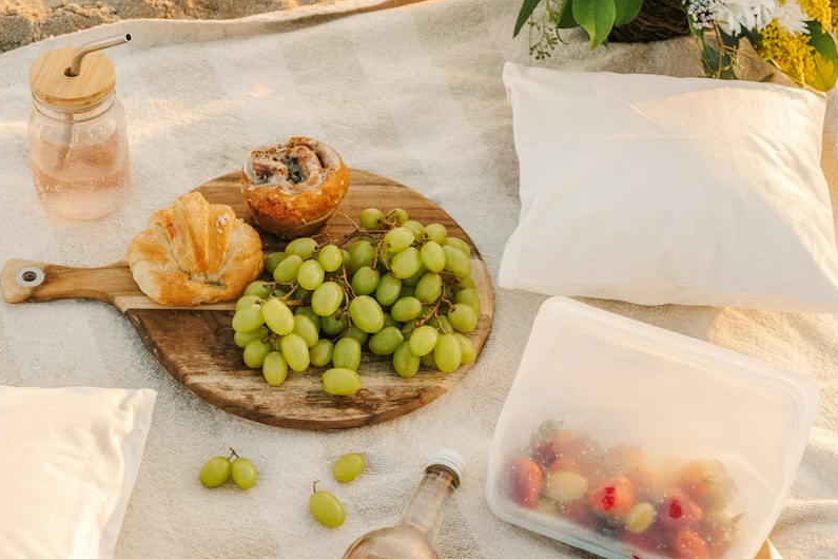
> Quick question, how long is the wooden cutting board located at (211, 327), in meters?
approx. 0.422 m
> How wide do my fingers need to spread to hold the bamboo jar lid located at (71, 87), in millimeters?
approx. 73 mm
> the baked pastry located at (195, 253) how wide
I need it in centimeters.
approx. 11.6 cm
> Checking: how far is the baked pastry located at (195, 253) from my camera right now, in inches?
approx. 51.8 in
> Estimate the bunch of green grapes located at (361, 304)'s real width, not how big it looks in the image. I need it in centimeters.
approx. 21.0 cm
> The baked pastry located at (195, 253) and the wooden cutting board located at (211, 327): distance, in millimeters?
approx. 67 mm
